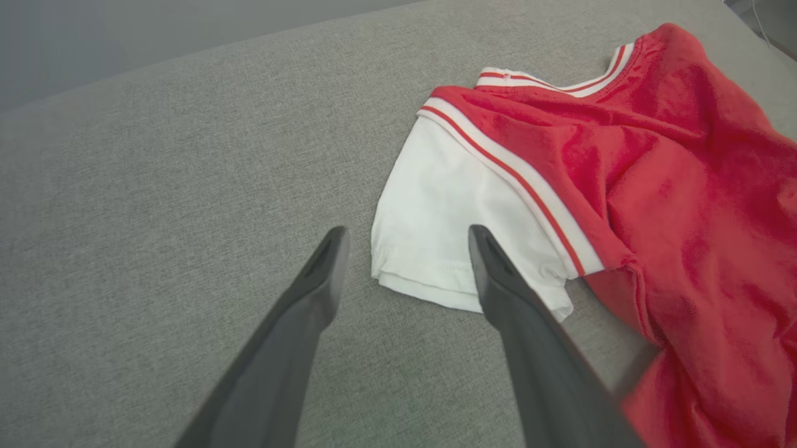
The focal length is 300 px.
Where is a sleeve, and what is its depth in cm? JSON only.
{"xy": [436, 205], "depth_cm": 19.6}
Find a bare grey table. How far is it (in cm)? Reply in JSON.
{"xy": [156, 218], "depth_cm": 17.9}
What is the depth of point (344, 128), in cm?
21.5
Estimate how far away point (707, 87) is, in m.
0.211
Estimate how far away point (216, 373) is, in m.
0.155
